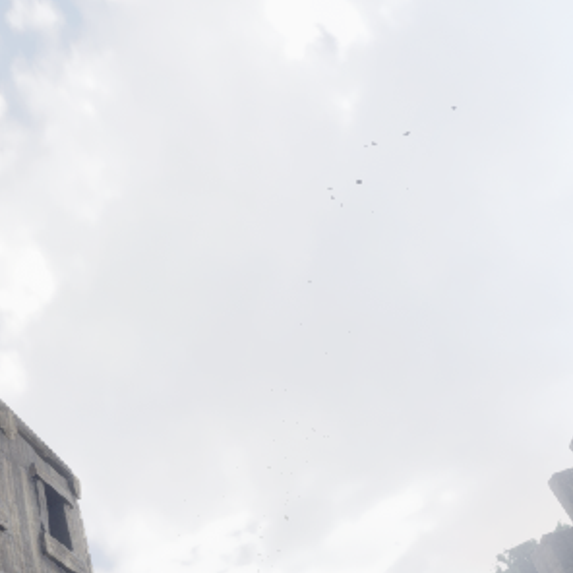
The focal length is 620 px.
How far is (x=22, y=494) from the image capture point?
24.7 feet

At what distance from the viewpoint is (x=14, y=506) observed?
7154mm

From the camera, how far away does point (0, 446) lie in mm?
7566

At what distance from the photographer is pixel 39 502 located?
790 centimetres
